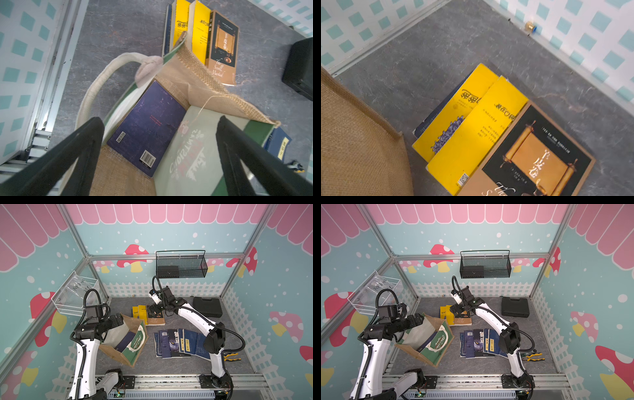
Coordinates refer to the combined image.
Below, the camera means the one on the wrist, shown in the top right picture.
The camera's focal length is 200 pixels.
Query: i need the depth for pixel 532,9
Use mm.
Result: Approximately 503 mm.
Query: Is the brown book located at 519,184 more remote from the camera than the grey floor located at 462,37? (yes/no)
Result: No.
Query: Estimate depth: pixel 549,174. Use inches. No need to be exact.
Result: 13 in.
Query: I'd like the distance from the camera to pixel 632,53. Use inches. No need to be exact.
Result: Maybe 15 in.
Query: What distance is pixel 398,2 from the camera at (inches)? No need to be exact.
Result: 22 in from the camera.
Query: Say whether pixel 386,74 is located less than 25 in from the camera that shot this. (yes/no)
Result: Yes.
